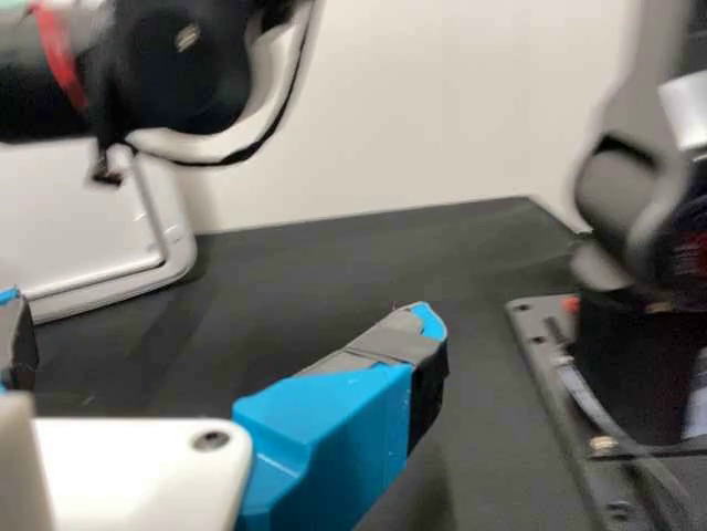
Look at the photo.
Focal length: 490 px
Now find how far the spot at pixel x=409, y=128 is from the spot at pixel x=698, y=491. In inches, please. 18.6
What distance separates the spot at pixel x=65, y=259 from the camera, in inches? 19.9
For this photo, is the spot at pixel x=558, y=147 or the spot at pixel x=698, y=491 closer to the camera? spot at pixel x=698, y=491
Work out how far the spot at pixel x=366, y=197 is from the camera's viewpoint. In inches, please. 25.6
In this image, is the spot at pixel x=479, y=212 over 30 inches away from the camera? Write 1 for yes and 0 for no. 0
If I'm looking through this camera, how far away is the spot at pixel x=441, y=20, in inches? 21.7
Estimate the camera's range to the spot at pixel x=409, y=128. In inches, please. 23.9
